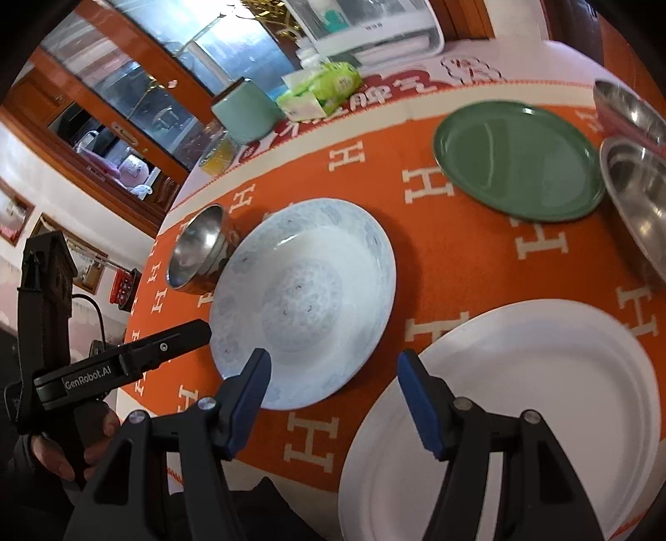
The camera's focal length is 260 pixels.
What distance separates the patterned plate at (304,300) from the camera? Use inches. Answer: 8.3 inches.
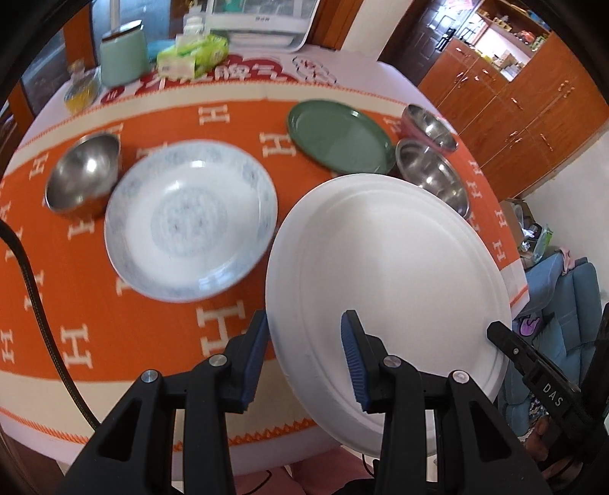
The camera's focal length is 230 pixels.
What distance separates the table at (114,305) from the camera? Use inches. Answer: 6.7 inches.
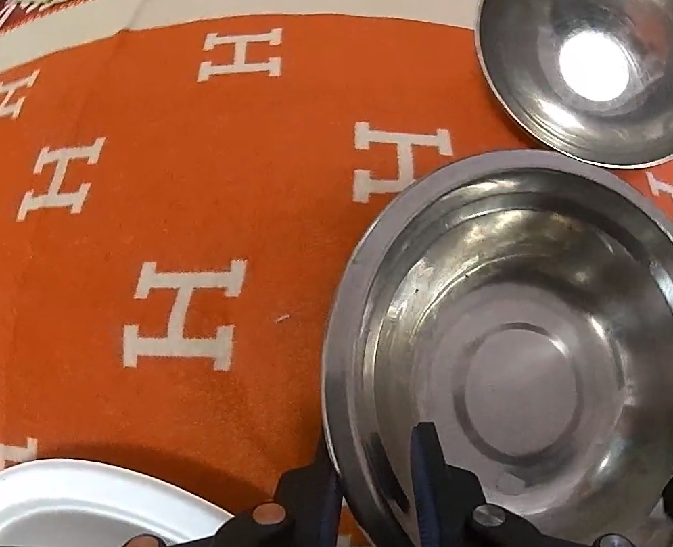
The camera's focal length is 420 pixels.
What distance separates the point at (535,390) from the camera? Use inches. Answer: 5.6 inches.
